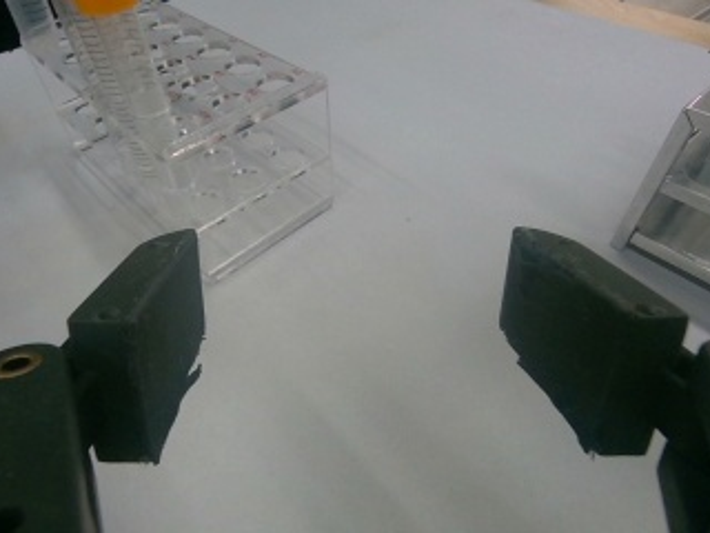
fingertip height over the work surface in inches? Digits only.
3.2
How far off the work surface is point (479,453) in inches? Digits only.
0.0
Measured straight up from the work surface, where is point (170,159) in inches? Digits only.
2.7
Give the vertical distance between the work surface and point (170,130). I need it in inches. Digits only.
2.6
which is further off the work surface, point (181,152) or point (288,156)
point (181,152)
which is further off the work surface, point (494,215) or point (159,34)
point (159,34)
